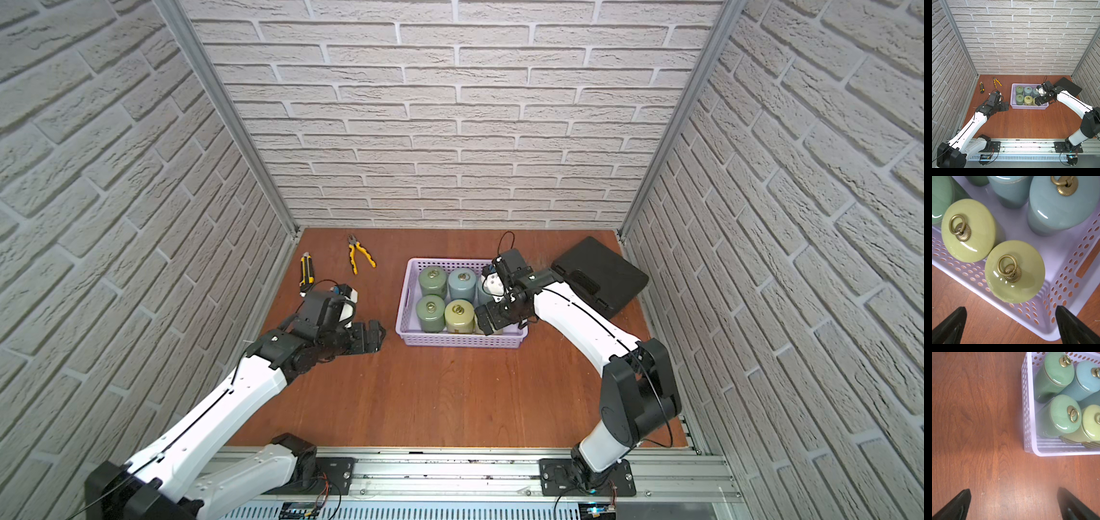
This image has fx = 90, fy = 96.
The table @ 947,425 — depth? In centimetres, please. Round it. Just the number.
21
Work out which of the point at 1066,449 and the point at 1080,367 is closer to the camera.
point at 1080,367
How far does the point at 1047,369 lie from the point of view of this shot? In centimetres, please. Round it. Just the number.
20
